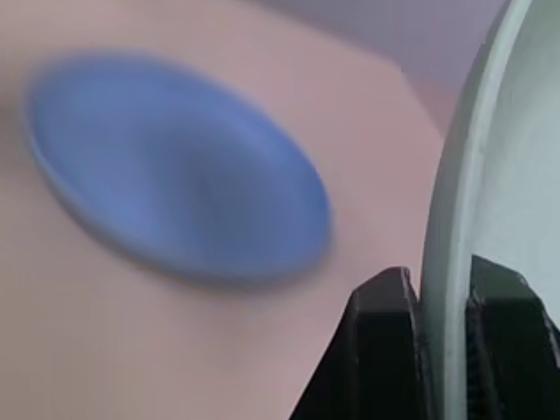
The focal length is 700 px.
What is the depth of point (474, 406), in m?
0.070
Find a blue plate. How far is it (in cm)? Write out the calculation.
Pixel: (170, 166)
Endpoints: (28, 97), (327, 246)
Apparent span = √((327 − 28)² + (246 − 97)²) = 334 px
True span ≈ 19.9 cm
Depth = focal length × true span ÷ apparent span = 700 × 19.9 ÷ 334 = 41.7 cm
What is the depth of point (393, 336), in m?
0.072
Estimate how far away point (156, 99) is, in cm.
46.7
